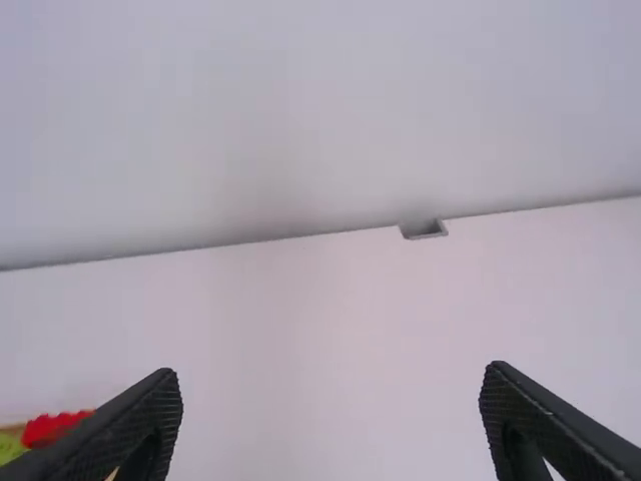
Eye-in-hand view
Tell me the distance from the camera to the point at (459, 148).
The point at (459, 148) has a depth from the camera of 51.7 cm.

Tell me the distance from the camera to the point at (331, 312).
The point at (331, 312) has a depth from the camera of 45.6 cm.

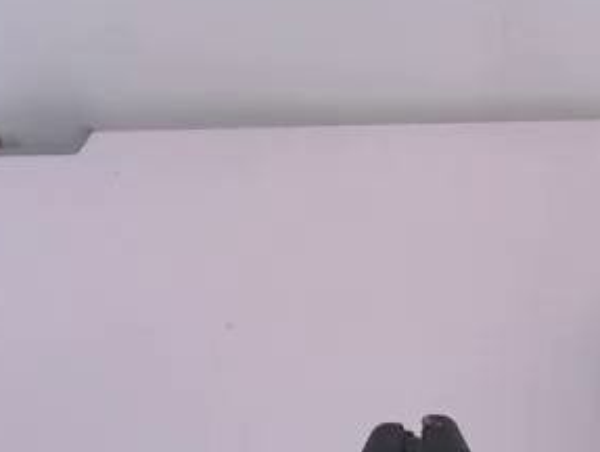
Tell me the distance from the camera to the point at (157, 450).
The point at (157, 450) has a depth from the camera of 35.5 cm.

Tell me the distance from the camera to the point at (590, 233).
The point at (590, 233) has a depth from the camera of 44.6 cm.

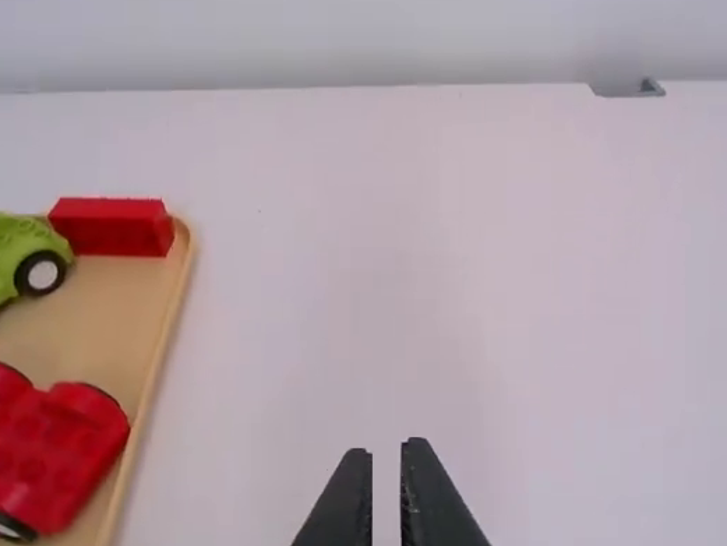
Tell me the distance from the camera to the point at (265, 242).
The point at (265, 242) has a depth from the camera of 35.5 cm.

Tell me the distance from the camera to the point at (342, 303).
The point at (342, 303) has a depth from the camera of 31.6 cm.

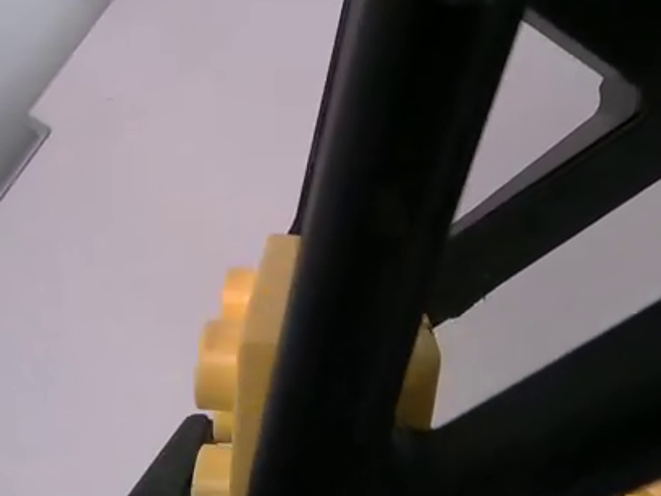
Tell me the distance from the camera to the point at (23, 210).
The point at (23, 210) has a depth from the camera of 37.9 cm.

Tell me the distance from the camera to the point at (658, 249).
The point at (658, 249) has a depth from the camera of 26.2 cm.

